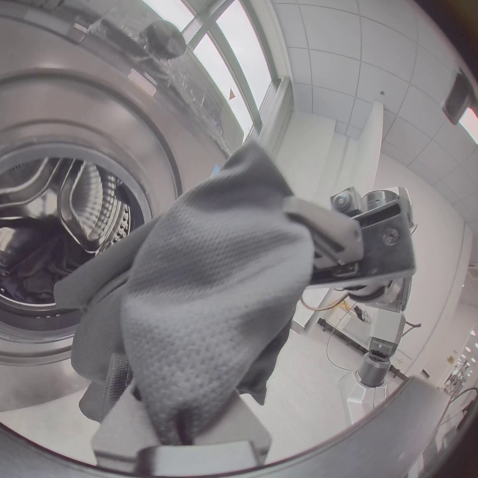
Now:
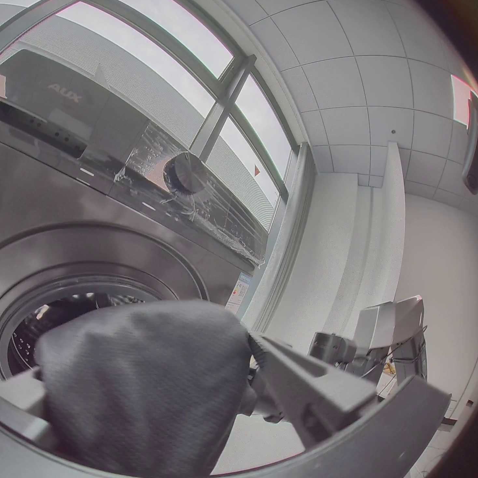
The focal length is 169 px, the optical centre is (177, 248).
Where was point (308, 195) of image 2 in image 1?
[282, 130]
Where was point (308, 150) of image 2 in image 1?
[289, 86]
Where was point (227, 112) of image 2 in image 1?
[205, 29]
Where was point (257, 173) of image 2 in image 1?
[232, 97]
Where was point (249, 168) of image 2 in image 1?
[224, 92]
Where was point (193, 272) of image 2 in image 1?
[168, 148]
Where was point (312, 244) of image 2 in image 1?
hidden
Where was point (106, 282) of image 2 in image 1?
[69, 144]
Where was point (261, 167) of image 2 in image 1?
[238, 92]
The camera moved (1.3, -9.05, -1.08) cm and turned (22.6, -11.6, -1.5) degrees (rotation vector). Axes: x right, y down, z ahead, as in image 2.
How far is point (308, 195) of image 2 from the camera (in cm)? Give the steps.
Match in image 1: (282, 130)
Lens distortion: too large to triangulate
Estimated depth ≈ 199.7 cm
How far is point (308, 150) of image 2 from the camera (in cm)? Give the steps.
Match in image 1: (289, 86)
Lens distortion: too large to triangulate
Estimated depth ≈ 186.0 cm
